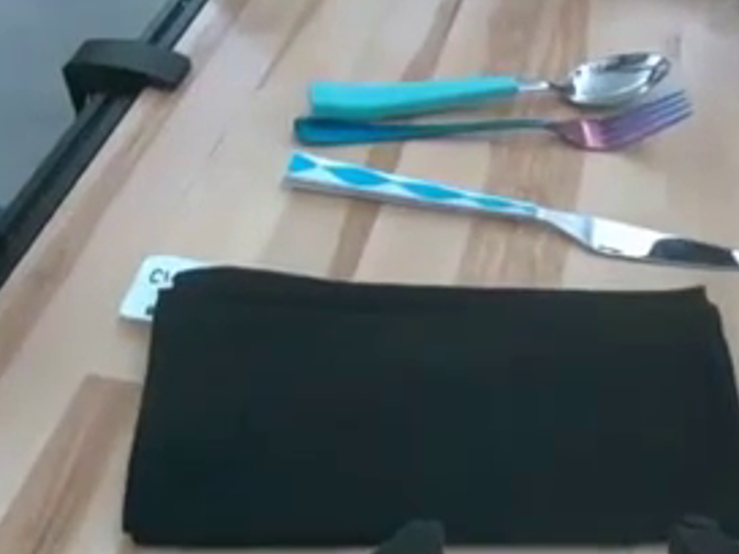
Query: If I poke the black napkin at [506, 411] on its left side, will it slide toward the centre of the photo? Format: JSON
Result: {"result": "no"}
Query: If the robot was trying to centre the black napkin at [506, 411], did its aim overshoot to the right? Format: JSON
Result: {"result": "no"}
